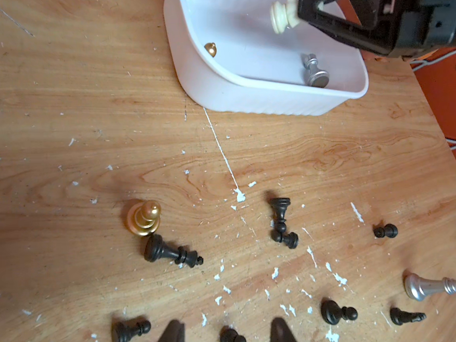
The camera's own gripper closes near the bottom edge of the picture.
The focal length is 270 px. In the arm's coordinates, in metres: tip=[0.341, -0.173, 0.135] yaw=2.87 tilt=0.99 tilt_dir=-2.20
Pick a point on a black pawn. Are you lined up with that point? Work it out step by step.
Black pawn: at (232, 340)
Going straight down, the gripper lands at: (149, 321)
Offset right in the picture ~ 0.063 m
Offset up in the picture ~ -0.013 m
Picture right, in the arm's axes = (cos(yaw), sin(yaw)) = (cos(2.87), sin(2.87)) = (-0.963, 0.268)
Picture up, in the arm's axes = (-sin(yaw), cos(yaw)) = (-0.268, -0.963)
Move = offset right * picture right + offset up * picture up = 0.063 * (-0.963, 0.268) + (-0.013) * (-0.268, -0.963) = (-0.057, 0.029) m
New position = tip + move = (0.341, -0.173) + (-0.057, 0.029) = (0.284, -0.144) m
Distance to move = sqrt((-0.057)**2 + 0.029**2) = 0.064 m
Lined up (within 0.02 m)? 0.064 >= 0.02, so no
